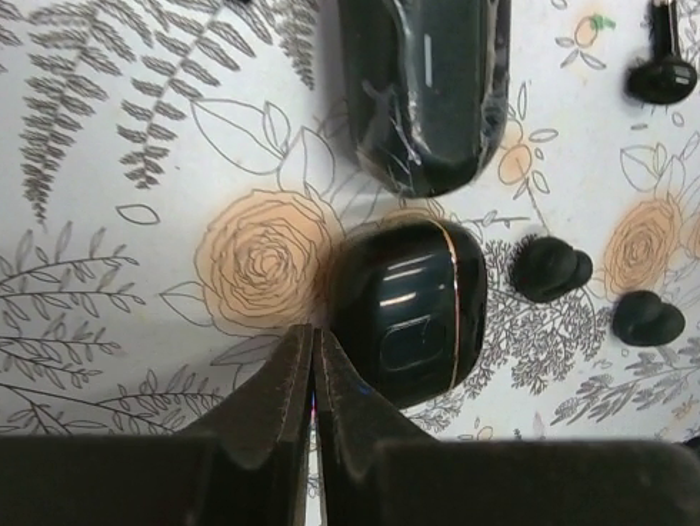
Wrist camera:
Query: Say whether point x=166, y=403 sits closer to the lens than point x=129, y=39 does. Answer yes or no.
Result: no
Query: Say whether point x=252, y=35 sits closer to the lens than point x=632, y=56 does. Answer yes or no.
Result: yes
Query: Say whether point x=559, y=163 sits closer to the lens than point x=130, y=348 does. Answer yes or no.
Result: no
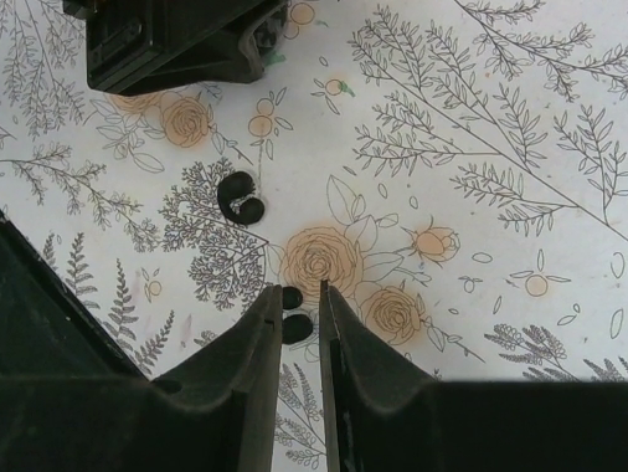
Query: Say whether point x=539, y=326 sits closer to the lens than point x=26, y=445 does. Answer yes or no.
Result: no
